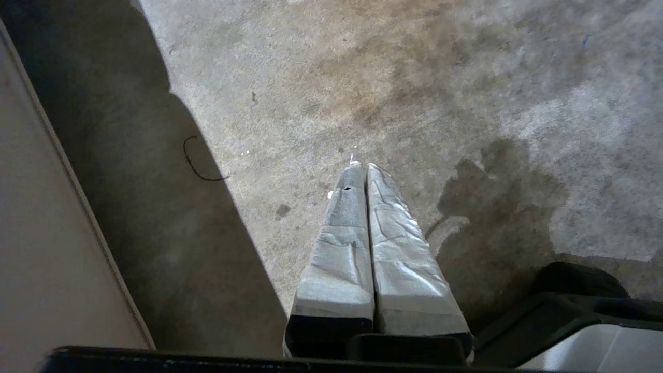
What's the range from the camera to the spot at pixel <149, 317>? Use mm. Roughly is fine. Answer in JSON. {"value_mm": 578}
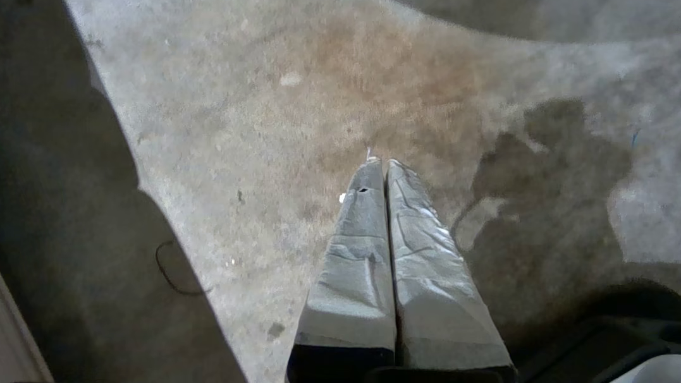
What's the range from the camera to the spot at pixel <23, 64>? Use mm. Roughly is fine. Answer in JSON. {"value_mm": 562}
